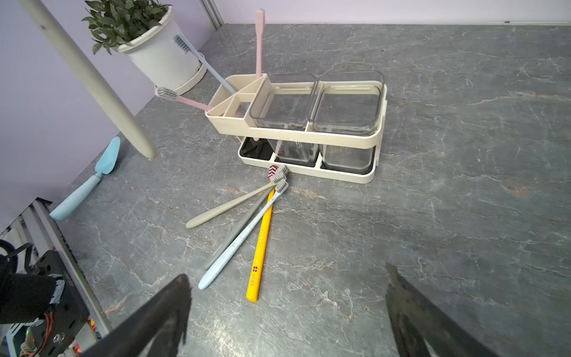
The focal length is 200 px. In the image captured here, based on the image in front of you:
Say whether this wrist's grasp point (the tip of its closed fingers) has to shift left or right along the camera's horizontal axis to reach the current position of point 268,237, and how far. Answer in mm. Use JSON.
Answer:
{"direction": "left", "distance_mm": 26}

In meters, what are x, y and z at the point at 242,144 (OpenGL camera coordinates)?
(-0.081, 0.049, -0.364)

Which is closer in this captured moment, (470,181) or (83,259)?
(470,181)

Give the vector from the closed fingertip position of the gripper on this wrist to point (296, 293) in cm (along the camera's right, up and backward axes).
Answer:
(1.2, -8.6, -14.9)

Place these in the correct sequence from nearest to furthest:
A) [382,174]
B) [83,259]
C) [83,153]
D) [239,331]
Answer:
[239,331]
[382,174]
[83,259]
[83,153]

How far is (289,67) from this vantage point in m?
0.469

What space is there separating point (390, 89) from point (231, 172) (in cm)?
31.5

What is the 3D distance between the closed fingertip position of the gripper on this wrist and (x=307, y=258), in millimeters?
175

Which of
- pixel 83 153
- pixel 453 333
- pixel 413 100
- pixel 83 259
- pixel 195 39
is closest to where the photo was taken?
pixel 453 333

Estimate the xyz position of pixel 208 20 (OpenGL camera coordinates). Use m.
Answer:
(-0.274, 0.493, -0.693)

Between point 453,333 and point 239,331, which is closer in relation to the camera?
point 453,333

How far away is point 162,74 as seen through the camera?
19.71 inches

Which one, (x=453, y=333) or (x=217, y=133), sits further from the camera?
(x=217, y=133)

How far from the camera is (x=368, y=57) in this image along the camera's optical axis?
40.9cm

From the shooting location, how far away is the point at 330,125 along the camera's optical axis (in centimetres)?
21.9

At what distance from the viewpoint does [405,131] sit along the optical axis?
307 mm

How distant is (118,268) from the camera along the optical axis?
33.6cm

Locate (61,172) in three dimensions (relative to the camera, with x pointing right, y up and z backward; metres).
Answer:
(-0.573, 0.003, -0.508)

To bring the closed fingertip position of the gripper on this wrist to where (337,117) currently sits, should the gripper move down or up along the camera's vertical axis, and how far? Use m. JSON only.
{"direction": "up", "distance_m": 0.110}

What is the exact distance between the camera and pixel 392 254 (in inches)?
9.30

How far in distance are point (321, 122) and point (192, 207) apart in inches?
10.46

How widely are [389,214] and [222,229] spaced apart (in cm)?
24.3

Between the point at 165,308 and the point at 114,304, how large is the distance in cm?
34.4

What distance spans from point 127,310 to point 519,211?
521 mm

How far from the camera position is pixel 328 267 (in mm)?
248

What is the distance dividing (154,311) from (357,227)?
23.5 cm

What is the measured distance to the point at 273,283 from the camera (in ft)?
0.842
